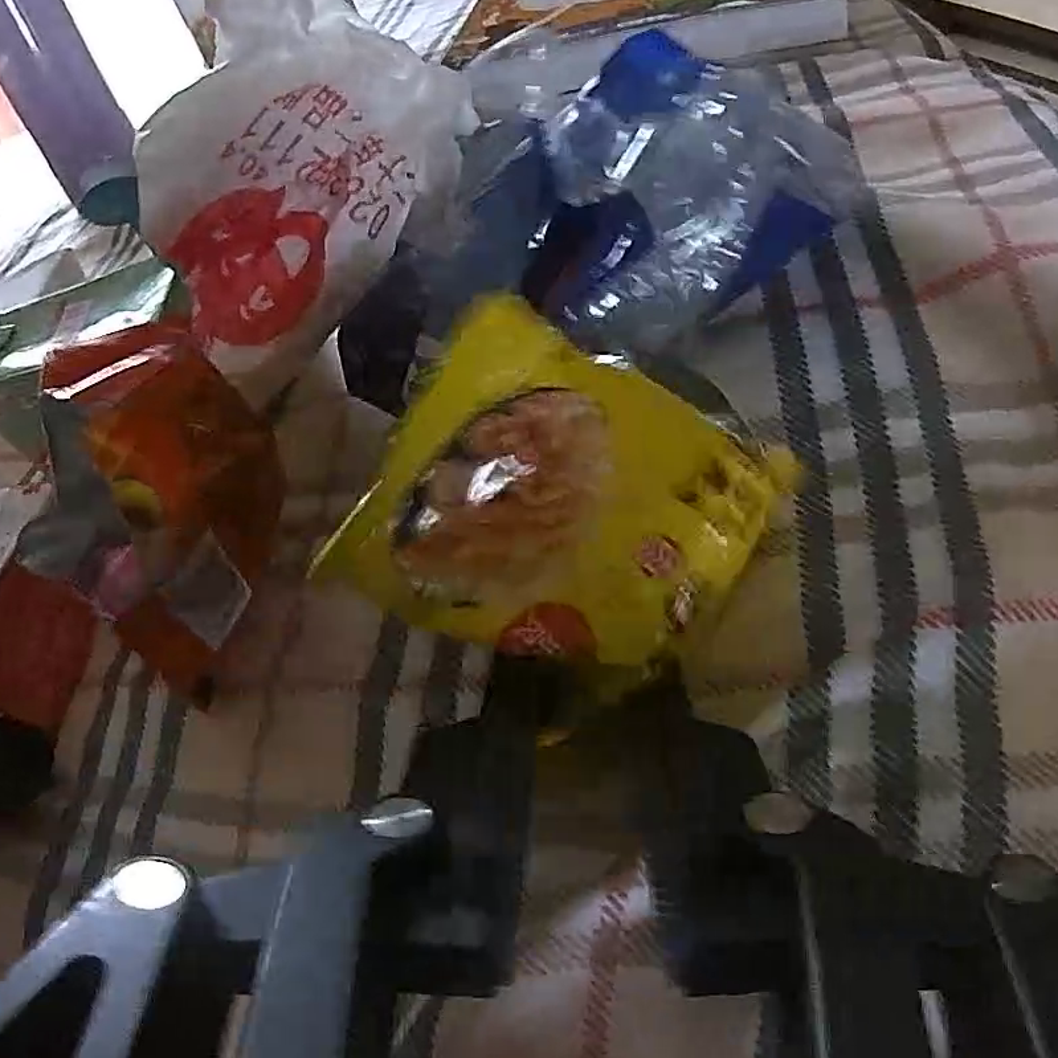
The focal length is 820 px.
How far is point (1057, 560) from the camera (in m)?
0.117
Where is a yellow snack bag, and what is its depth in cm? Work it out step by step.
Pixel: (554, 505)
Endpoints: (399, 425), (714, 608)
Size in the image = sqrt((714 - 399)^2 + (608 - 425)^2) = 364 px
True size ≈ 4.9 cm
Distance = focal length * true size / size in the image = 820 * 4.9 / 364 = 11.0 cm
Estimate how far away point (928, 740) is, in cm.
10.5
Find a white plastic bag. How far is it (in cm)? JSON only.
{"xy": [281, 176], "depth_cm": 14.4}
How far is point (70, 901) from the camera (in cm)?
12.8
